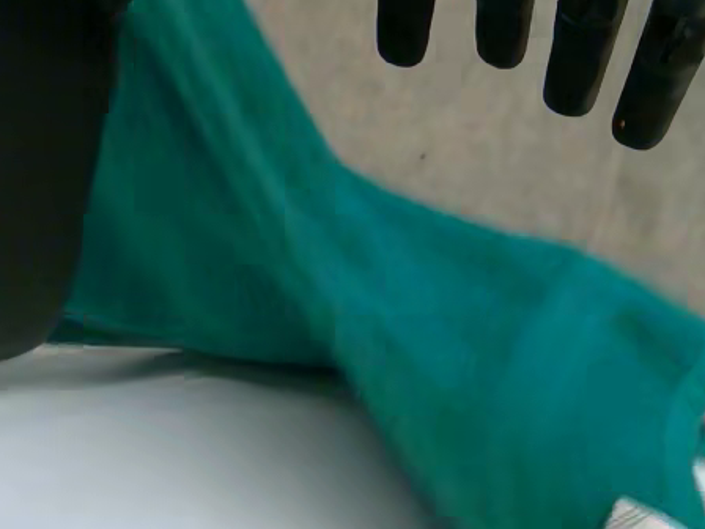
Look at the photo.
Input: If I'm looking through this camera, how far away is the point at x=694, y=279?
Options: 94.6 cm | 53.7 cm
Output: 53.7 cm
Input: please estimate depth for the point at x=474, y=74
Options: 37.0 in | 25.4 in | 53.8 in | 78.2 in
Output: 25.4 in
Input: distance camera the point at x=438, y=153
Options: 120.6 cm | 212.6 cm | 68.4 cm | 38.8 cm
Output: 68.4 cm
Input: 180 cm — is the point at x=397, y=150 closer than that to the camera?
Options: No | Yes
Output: Yes
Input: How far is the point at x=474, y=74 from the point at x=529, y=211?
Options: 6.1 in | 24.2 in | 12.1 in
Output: 6.1 in
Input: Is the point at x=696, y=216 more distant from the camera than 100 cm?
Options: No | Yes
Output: No
